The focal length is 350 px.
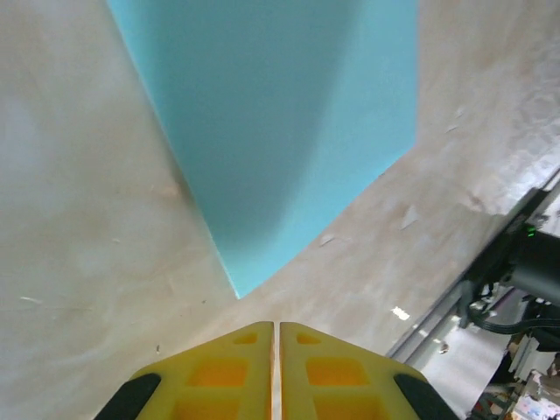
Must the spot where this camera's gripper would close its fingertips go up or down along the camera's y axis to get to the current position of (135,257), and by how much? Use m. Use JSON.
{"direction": "up", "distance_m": 0.024}

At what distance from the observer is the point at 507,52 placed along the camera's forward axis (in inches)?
7.10

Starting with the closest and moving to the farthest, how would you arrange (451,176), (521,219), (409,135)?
(409,135) → (451,176) → (521,219)

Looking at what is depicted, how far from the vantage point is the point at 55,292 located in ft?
0.222

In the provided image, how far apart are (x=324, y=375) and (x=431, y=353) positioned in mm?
268

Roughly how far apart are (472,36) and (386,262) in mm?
107

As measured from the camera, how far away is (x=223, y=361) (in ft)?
0.237

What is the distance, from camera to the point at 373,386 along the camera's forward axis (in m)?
0.061

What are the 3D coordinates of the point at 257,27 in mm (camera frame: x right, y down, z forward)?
(-4, -42, 77)

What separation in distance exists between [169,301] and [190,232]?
19 millimetres

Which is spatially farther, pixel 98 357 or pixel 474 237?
pixel 474 237

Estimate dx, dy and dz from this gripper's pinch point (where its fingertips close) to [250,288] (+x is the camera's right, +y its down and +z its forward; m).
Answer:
(-0.008, -0.011, 0.013)

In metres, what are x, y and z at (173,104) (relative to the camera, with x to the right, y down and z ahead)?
(-0.021, -0.022, 0.071)

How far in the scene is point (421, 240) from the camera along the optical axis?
19.0 centimetres

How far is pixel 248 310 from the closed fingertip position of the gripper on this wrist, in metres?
0.019

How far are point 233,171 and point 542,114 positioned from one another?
304 millimetres

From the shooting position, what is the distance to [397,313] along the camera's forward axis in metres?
0.206

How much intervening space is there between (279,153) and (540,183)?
1.307 feet

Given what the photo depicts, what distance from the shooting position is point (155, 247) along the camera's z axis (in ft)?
0.260

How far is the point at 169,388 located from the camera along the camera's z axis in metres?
0.060

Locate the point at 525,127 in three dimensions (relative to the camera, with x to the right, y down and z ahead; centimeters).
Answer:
(18.7, -6.4, 25.4)

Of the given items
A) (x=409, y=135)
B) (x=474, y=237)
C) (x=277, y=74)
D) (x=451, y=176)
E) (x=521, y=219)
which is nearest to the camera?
(x=277, y=74)

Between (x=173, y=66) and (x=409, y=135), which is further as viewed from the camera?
(x=409, y=135)

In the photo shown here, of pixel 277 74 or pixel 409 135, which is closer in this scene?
pixel 277 74

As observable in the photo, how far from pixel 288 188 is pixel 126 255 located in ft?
0.159

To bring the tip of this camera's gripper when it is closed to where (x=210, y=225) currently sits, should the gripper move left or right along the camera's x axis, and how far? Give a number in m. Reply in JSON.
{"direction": "left", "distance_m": 0.017}

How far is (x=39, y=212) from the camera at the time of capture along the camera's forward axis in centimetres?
6.1
